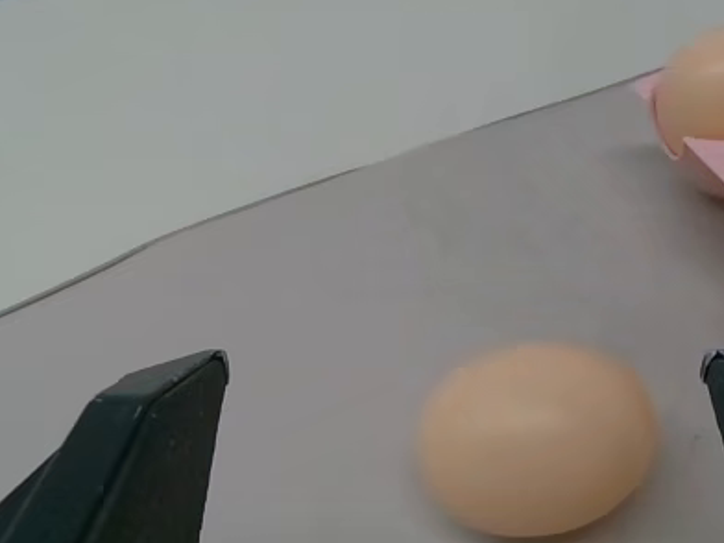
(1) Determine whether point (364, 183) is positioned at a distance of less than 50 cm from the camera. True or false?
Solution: True
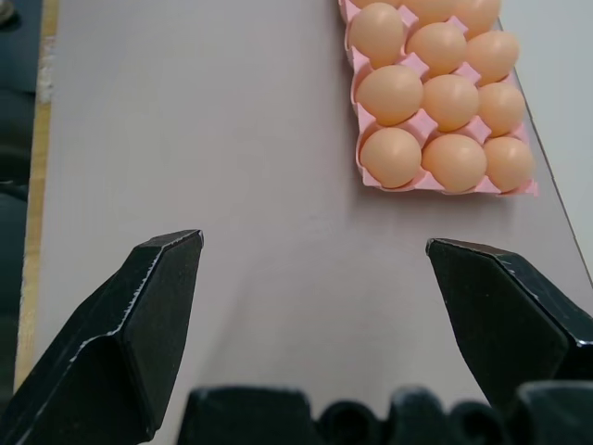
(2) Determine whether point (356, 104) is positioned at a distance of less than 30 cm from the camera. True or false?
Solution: True
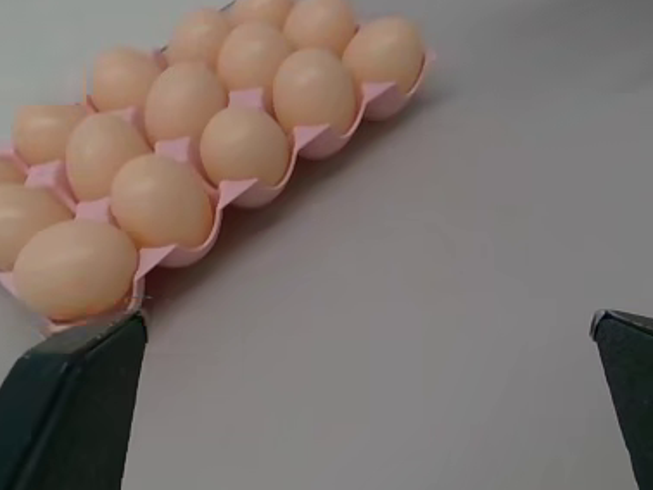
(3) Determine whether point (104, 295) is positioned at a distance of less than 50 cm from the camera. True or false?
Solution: True
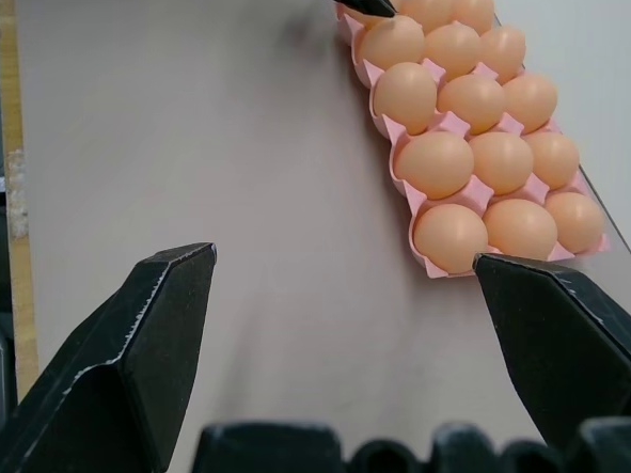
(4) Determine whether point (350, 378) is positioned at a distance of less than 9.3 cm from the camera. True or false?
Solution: False
